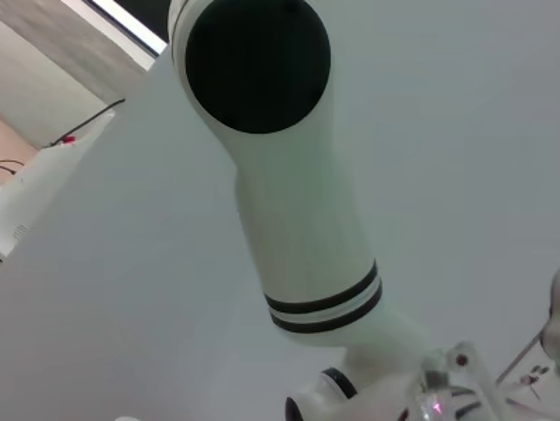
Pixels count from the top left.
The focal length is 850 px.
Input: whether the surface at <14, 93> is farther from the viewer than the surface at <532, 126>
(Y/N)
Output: Y.
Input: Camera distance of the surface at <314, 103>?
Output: 35.9 centimetres.
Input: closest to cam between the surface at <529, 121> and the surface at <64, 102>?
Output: The surface at <529, 121>.
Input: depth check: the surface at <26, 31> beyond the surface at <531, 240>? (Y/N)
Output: Y.
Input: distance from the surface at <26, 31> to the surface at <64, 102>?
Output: 35.3 centimetres.
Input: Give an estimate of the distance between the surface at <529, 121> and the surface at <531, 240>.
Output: 8.7 centimetres.
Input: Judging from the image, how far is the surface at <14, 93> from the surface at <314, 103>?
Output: 253.7 centimetres.
